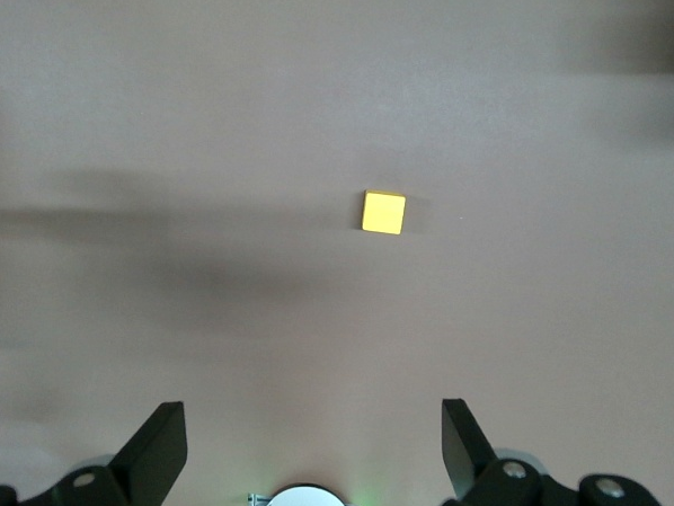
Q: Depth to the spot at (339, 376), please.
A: roughly 26.2 inches
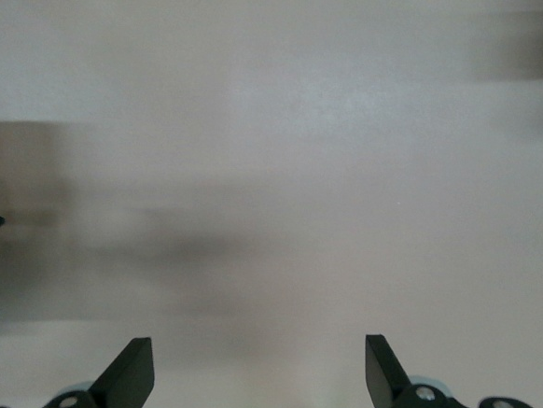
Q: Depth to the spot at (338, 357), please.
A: roughly 25.9 inches
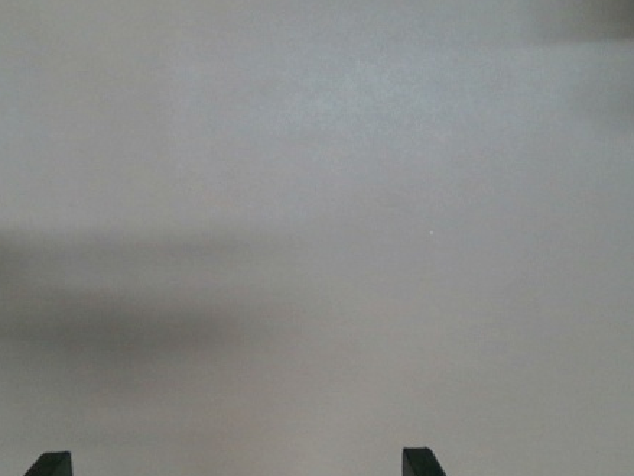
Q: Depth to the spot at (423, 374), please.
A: roughly 25.6 inches
